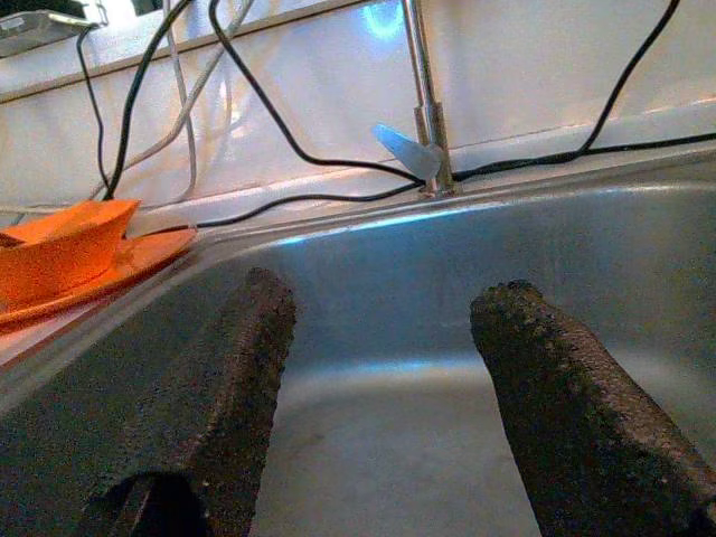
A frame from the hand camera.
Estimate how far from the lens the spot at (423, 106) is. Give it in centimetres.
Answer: The spot at (423, 106) appears at a camera distance of 41.1 cm.
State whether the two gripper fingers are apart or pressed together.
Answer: The two gripper fingers are apart, with a wide gap between them.
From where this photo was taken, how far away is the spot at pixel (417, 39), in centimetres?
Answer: Along the camera's viewing axis, the spot at pixel (417, 39) is 38.7 cm out.
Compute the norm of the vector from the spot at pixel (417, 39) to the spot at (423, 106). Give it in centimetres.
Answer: Straight-line distance, the spot at pixel (417, 39) to the spot at (423, 106): 5.6 cm.
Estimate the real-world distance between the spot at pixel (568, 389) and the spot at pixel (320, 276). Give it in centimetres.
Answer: Going straight from the spot at pixel (568, 389) to the spot at pixel (320, 276) covers 37.3 cm.
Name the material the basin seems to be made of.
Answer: Brushed metal, likely stainless steel
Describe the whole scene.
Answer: Two dark, rough-textured gripper fingers reach over a shiny grey basin that looks like a sink. Orange dishware sits off to the left, and black and pale cables run along the white wall behind. A thin upright metal pole with a pale lever stands at the back edge of the basin.
